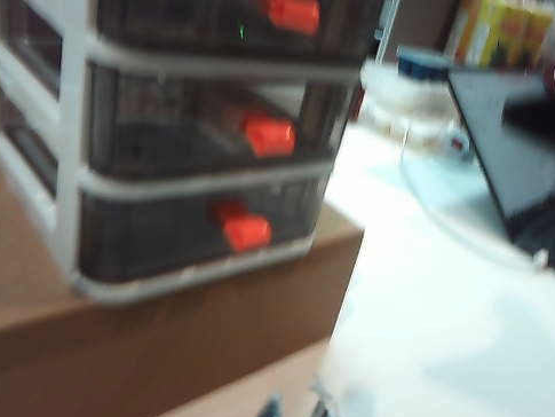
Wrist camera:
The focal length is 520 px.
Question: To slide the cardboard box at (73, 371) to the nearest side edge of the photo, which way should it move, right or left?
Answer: left

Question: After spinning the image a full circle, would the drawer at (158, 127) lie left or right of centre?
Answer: left

